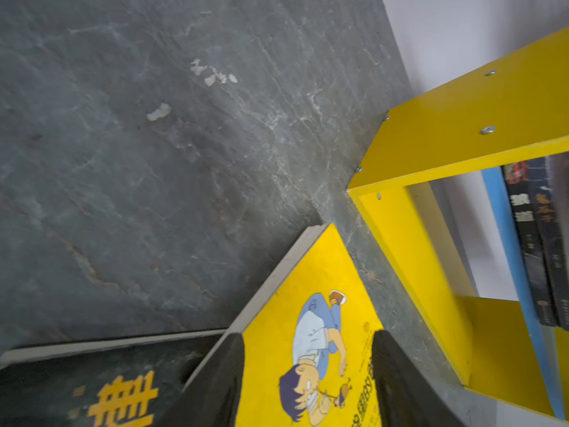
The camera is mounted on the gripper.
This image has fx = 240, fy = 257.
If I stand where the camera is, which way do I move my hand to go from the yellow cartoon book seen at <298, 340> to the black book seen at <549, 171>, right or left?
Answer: right
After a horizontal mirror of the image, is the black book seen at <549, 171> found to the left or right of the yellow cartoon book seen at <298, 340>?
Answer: left
